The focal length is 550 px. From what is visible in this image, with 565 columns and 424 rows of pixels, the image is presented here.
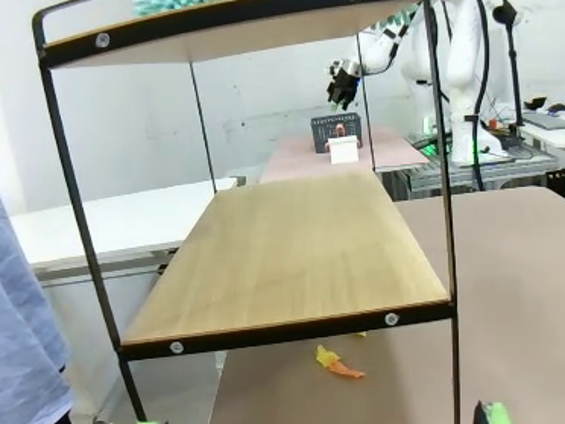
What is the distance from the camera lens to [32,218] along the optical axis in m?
1.66

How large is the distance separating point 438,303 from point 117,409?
189.3 cm

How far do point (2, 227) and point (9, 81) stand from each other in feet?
4.79

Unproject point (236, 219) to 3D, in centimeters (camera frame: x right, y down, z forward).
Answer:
(-4.6, 0.7, 54.3)

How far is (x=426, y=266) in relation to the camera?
0.35 m

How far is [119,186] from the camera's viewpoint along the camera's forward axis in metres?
2.75

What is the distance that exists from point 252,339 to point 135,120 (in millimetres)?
3054

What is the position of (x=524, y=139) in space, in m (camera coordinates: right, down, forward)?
(1.062, -0.343, 2.251)

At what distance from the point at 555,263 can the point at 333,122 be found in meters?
1.53

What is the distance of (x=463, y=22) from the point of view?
180.1 cm

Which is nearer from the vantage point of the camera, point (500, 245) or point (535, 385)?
point (535, 385)

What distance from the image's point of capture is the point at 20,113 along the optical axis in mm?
1832

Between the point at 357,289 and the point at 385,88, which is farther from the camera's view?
the point at 385,88

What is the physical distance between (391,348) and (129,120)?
277.7 cm

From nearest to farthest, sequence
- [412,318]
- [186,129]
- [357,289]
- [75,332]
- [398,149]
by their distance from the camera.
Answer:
[412,318]
[357,289]
[75,332]
[398,149]
[186,129]

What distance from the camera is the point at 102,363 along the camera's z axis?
1.86 metres

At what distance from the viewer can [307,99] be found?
11.267 feet

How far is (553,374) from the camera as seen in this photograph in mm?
459

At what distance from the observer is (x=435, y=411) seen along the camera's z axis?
1.468 ft

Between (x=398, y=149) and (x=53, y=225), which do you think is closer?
(x=53, y=225)

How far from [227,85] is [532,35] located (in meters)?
2.04

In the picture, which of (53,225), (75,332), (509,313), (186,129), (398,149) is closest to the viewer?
(509,313)

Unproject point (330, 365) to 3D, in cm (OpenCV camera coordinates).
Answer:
(5.0, 15.8, 54.8)
